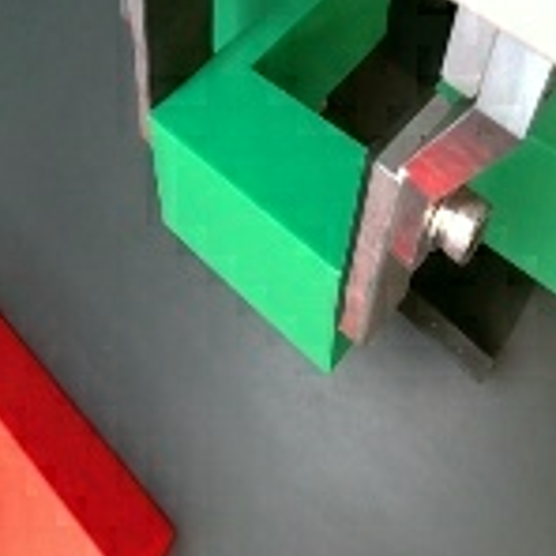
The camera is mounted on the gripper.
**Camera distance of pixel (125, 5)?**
15.9 centimeters

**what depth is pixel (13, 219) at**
30.4 centimeters

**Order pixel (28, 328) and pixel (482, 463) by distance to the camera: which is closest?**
pixel (482, 463)

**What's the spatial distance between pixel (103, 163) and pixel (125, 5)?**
13.8 centimeters

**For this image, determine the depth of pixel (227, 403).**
26.0 centimeters

